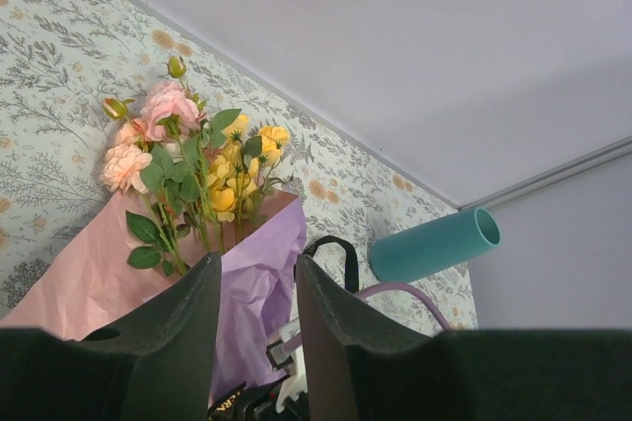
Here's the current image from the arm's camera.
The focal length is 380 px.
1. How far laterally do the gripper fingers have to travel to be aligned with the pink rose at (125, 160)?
169 millimetres left to line up with the pink rose at (125, 160).
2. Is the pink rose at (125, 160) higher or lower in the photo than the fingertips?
In the photo, the pink rose at (125, 160) appears higher than the fingertips.
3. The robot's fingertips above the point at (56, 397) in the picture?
Yes.
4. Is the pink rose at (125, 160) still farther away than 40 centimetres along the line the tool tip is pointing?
No.
